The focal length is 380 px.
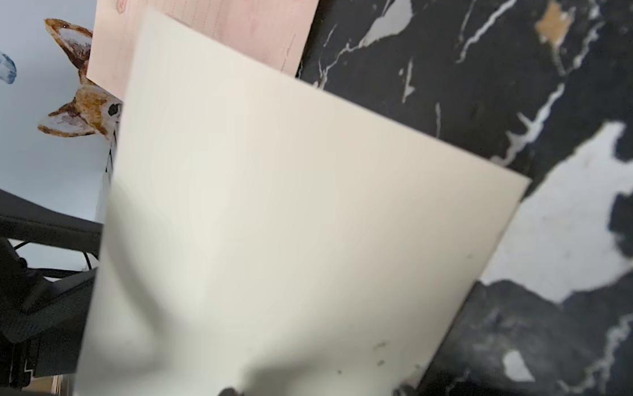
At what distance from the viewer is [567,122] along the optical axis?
0.072 metres

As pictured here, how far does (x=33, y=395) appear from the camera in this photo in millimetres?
87

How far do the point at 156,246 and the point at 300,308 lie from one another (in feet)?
0.127

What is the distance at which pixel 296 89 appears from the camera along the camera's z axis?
71mm

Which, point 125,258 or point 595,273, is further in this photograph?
point 125,258

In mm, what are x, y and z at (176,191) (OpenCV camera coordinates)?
(-32, -2, 88)

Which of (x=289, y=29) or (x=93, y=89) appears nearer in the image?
(x=289, y=29)

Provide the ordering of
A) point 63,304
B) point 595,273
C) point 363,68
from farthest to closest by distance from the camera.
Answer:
1. point 63,304
2. point 363,68
3. point 595,273

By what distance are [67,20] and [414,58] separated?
1.722 ft

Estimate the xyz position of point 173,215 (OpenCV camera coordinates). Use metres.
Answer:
(-0.033, 0.004, 0.090)

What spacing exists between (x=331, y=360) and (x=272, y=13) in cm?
14.2

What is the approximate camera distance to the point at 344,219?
7.8 cm

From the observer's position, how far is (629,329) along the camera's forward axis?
2.46 inches

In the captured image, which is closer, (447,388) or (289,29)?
(447,388)

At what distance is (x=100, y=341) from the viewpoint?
11.6 cm

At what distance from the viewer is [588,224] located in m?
0.068

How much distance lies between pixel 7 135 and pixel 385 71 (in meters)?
0.595

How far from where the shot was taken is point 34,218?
0.126 meters

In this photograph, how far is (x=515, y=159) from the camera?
3.14 inches

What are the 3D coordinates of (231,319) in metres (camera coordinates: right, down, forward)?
(-0.020, 0.026, 0.090)

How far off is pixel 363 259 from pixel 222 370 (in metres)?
0.044

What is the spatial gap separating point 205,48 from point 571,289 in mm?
82

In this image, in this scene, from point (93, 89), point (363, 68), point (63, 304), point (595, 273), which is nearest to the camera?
point (595, 273)
